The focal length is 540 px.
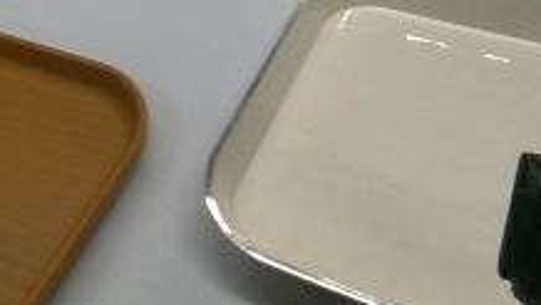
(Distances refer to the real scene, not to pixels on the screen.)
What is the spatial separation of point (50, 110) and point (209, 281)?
9.3cm

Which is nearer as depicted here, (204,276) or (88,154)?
(204,276)

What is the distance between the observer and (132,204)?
0.18 m

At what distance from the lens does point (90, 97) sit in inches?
8.07

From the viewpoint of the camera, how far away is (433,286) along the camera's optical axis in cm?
17.1

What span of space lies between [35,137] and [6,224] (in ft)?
0.12

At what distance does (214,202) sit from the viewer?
6.43 inches

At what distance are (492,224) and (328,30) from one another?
0.10 m

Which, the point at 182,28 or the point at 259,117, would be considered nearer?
the point at 259,117

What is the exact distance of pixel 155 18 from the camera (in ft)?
0.79

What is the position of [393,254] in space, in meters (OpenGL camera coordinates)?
(0.037, -0.032, -0.176)

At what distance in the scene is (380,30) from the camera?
0.24 metres

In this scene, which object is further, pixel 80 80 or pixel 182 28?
pixel 182 28

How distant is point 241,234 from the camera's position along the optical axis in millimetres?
175

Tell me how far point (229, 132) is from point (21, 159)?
7.8 cm

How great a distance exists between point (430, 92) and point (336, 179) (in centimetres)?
5.8

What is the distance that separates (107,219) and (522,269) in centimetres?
12.7

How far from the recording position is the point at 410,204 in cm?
18.8

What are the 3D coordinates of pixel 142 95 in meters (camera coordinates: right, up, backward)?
(-0.052, 0.023, -0.212)

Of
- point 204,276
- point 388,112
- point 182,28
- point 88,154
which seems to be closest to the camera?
point 204,276

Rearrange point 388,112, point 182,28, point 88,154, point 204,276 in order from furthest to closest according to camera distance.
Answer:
point 182,28 → point 388,112 → point 88,154 → point 204,276

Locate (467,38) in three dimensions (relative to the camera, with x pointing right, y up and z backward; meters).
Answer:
(0.081, 0.048, -0.240)

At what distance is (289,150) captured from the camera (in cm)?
19.8
